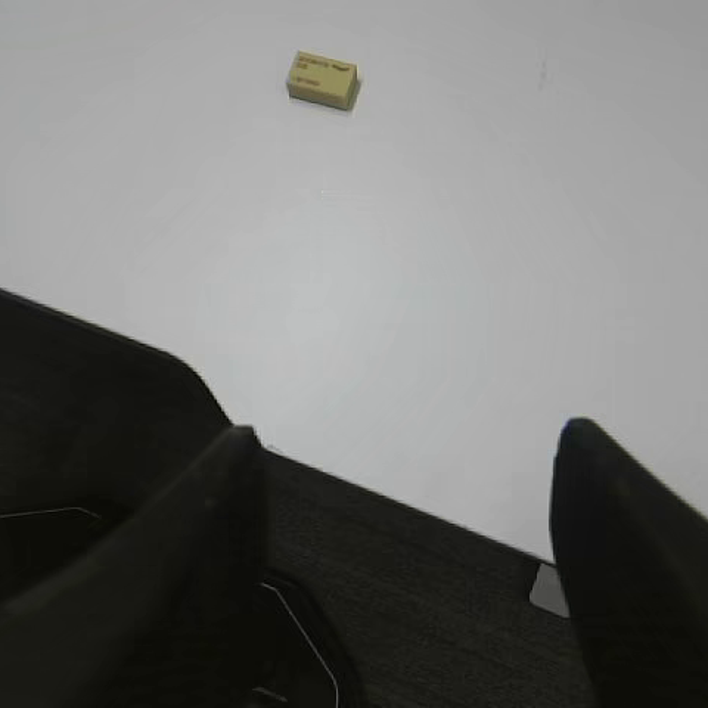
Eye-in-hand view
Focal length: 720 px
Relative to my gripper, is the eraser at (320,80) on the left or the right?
Confirmed: left.
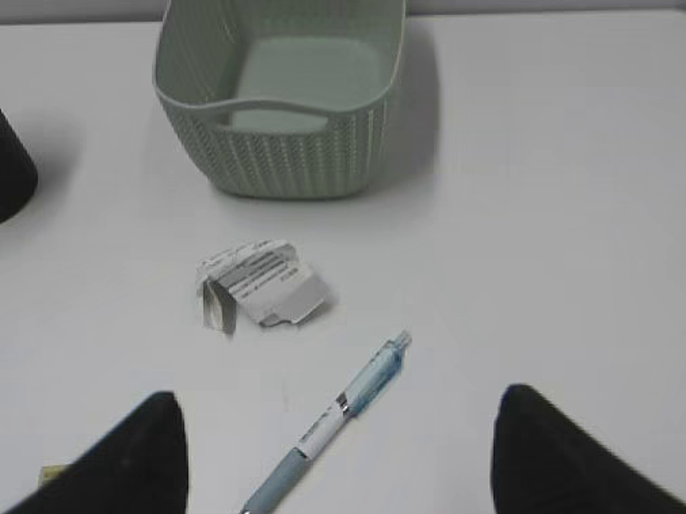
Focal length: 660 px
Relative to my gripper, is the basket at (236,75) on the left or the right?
Confirmed: left.
